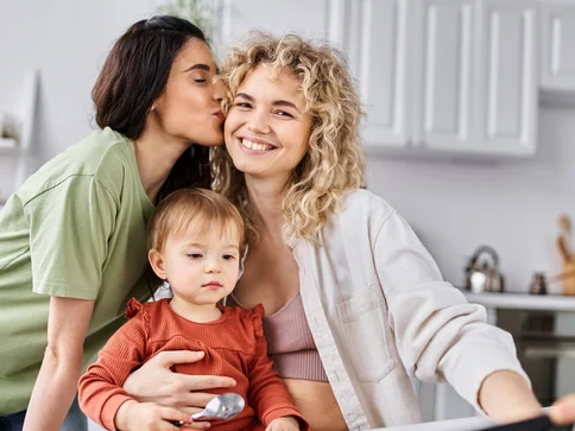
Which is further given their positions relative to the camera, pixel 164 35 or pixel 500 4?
pixel 500 4

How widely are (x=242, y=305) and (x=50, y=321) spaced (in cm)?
41

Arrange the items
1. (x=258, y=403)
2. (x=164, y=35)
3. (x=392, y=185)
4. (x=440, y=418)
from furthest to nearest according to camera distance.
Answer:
(x=392, y=185)
(x=440, y=418)
(x=164, y=35)
(x=258, y=403)

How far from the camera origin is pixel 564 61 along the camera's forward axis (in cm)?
386

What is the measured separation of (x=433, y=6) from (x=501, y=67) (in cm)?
49

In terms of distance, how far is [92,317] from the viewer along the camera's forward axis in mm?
1467

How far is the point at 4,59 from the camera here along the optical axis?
12.0ft

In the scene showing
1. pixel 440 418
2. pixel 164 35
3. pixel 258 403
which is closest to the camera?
pixel 258 403

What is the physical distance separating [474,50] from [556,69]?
48 cm

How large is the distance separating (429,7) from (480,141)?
0.75m

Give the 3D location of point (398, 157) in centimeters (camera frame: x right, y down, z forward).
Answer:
(64, -33, 405)

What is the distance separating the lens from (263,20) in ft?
11.3

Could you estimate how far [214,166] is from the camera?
1723 mm

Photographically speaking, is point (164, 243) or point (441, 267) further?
point (441, 267)

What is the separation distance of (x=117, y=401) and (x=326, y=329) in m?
0.46

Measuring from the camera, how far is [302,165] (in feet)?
5.26

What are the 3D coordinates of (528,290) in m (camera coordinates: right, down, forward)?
(1.40, 0.44, 4.14)

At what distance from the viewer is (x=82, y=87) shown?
12.2ft

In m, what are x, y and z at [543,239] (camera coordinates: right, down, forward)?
(1.51, 0.14, 4.22)

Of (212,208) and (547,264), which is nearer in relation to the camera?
(212,208)

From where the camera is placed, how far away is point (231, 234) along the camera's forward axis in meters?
1.34

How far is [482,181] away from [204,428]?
334 cm

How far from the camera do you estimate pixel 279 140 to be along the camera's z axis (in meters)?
1.50
